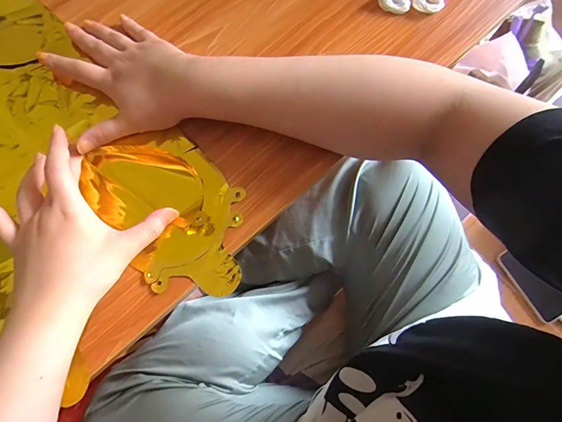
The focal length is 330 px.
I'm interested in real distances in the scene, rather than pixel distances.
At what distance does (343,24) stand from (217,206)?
0.797 ft

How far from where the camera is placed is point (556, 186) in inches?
8.41

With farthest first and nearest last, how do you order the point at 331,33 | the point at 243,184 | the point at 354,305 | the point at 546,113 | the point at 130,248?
the point at 354,305 > the point at 331,33 > the point at 243,184 > the point at 130,248 > the point at 546,113

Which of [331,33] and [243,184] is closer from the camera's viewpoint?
[243,184]

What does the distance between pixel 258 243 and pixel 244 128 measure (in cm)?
23.7

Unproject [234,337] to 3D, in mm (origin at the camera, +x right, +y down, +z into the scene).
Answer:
(-67, 180, 477)

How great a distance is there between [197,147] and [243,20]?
0.513 feet

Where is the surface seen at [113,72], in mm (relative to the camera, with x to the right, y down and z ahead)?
(-166, -137, 322)

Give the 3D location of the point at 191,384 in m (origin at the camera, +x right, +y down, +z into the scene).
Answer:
(-0.118, 0.228, 0.441)

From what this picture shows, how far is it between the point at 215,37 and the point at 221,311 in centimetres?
36.9

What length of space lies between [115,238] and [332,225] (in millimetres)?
309

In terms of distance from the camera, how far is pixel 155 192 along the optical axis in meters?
0.322

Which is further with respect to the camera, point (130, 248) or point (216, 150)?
point (216, 150)

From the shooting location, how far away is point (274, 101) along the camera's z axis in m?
0.291

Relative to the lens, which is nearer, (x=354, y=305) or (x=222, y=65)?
(x=222, y=65)

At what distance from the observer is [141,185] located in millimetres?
321

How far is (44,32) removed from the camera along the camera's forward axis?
355mm

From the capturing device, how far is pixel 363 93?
266 mm

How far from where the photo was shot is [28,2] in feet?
1.180

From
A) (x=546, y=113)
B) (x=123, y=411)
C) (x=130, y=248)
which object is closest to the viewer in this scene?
(x=546, y=113)

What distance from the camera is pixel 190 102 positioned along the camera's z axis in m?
0.305

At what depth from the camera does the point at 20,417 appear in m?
0.220

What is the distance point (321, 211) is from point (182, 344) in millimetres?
273
